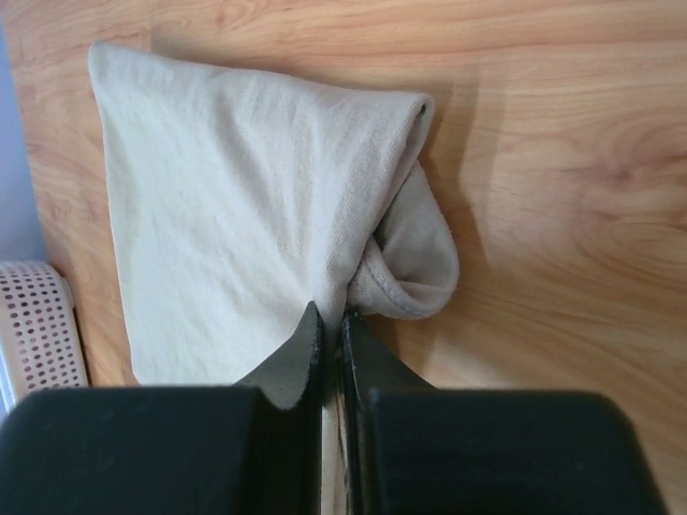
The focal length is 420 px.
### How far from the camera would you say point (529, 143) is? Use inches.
4.3

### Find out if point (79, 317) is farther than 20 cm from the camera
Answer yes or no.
yes

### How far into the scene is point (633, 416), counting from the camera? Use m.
0.104

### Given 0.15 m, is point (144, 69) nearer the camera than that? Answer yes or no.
no

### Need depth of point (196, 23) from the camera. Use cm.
21.1

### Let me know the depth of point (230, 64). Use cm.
19.8

